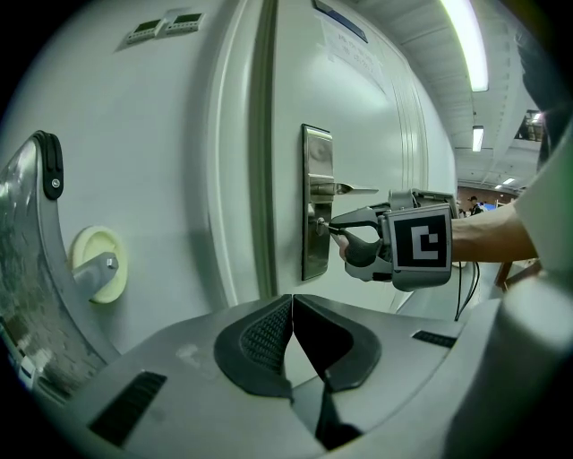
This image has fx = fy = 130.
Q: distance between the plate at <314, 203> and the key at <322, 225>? Roughly 0.052 meters.
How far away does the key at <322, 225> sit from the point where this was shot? Roughly 0.276 meters.
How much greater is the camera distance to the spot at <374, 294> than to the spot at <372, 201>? Roughly 0.176 meters.
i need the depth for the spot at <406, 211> Roughly 0.093 meters.
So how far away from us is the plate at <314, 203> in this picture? Roughly 0.254 meters.
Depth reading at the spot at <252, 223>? Roughly 0.238 meters.
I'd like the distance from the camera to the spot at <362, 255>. Roughly 0.158 meters.
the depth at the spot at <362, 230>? Roughly 0.362 meters.
